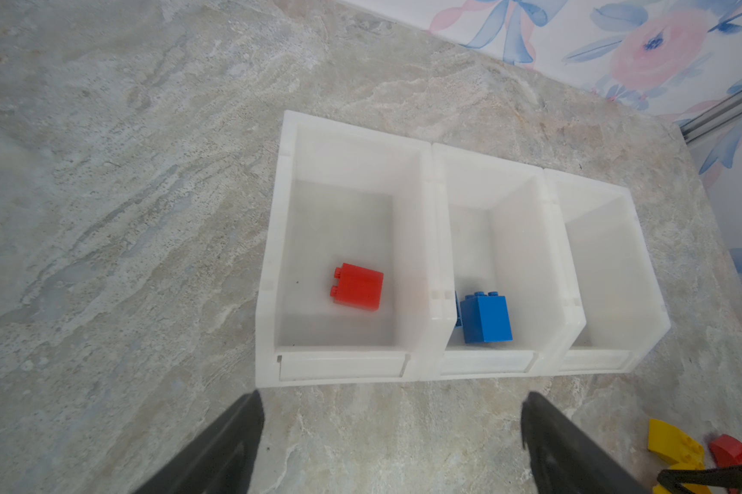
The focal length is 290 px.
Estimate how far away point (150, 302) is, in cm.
22.0
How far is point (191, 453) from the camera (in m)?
0.068
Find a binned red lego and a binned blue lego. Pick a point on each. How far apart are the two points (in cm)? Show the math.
Binned red lego: at (356, 292), depth ≈ 25.2 cm
Binned blue lego: at (485, 320), depth ≈ 26.4 cm
Offset across the image ≈ 11.9 cm
Depth offset = 26.4 - 25.2 = 1.2 cm
Total distance = √(offset across the image² + depth offset²) = √(11.9² + 1.2²) = 12.0 cm
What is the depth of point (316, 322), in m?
0.250
